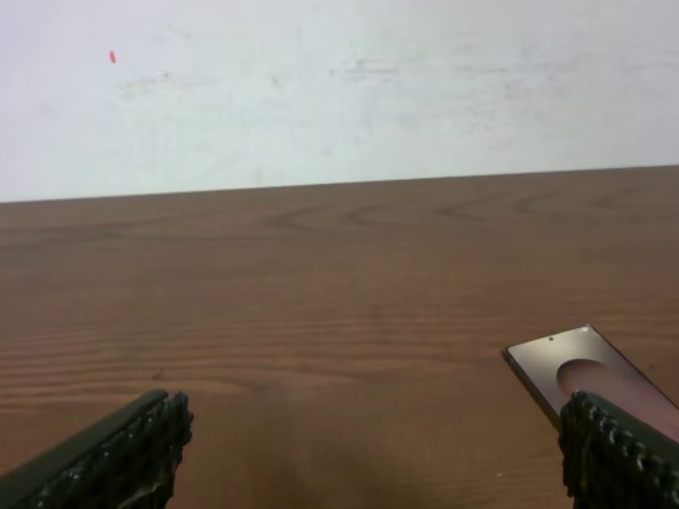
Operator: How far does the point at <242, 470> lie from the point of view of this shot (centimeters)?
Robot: 27.0
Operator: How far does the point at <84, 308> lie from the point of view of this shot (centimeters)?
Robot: 40.9
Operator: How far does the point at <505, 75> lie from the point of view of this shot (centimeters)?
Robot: 55.8
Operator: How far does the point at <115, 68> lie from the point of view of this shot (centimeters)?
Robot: 53.9
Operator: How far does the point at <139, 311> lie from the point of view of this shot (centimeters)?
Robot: 40.2
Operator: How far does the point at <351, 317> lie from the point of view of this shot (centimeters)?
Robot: 38.2
